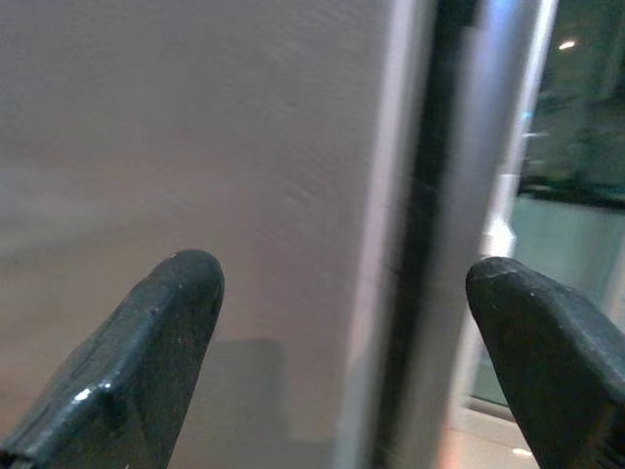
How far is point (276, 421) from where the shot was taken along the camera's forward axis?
172mm

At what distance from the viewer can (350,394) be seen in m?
0.16

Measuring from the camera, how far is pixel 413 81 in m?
0.12

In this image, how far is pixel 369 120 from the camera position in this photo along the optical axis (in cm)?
12.4

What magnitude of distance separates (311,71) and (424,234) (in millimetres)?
65

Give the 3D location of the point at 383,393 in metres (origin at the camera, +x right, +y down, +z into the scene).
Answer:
(0.027, 0.064, 0.159)

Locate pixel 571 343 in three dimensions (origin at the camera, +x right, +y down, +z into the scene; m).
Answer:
(0.041, 0.017, 0.063)

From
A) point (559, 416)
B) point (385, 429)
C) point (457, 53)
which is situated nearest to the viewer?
point (559, 416)

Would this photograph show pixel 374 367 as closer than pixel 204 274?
No

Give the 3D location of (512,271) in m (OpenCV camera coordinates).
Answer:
(0.042, 0.008, 0.086)

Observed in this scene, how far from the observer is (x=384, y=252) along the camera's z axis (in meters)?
0.14

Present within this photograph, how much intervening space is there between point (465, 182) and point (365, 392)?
9.1cm

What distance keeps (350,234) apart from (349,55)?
5.7cm

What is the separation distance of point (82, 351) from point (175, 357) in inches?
0.62

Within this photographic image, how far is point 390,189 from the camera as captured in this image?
133 mm

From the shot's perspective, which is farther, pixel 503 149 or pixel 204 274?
pixel 503 149

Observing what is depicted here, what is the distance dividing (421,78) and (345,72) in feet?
0.08

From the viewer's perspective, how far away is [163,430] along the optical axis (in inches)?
2.73

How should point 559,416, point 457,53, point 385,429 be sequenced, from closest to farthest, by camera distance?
point 559,416
point 457,53
point 385,429

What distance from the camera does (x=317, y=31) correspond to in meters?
0.12

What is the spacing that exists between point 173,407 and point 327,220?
3.20 inches

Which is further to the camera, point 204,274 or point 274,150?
point 274,150

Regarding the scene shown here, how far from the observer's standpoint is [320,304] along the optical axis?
15.0 centimetres
